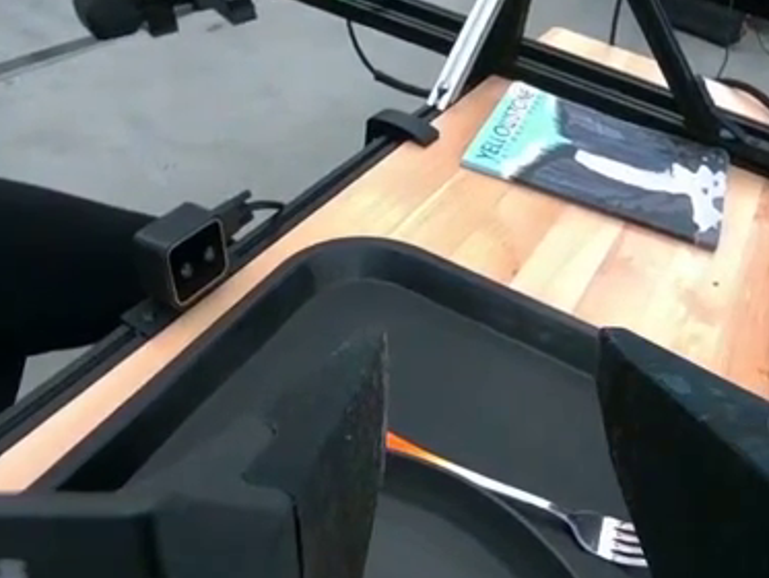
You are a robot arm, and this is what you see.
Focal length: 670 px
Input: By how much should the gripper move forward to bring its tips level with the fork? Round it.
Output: about 0.16 metres
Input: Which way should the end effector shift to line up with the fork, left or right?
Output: right
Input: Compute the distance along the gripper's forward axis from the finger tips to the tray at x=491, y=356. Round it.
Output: about 0.26 metres
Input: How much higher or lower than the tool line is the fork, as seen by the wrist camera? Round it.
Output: 0.19 metres down
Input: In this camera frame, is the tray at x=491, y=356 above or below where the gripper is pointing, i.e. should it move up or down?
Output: down
